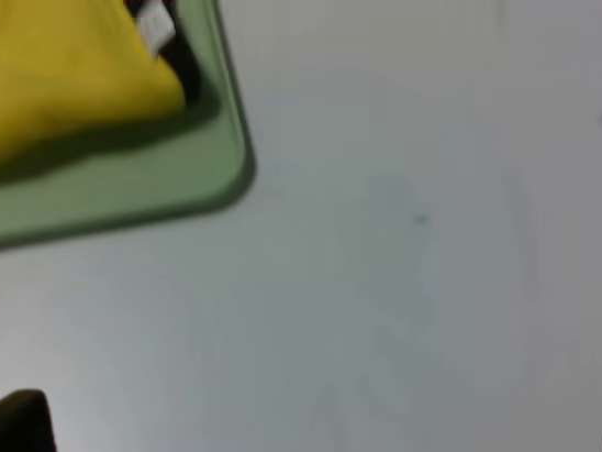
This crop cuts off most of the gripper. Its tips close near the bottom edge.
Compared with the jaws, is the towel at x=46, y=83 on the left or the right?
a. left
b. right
a
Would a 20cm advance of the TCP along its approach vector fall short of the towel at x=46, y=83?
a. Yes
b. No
a
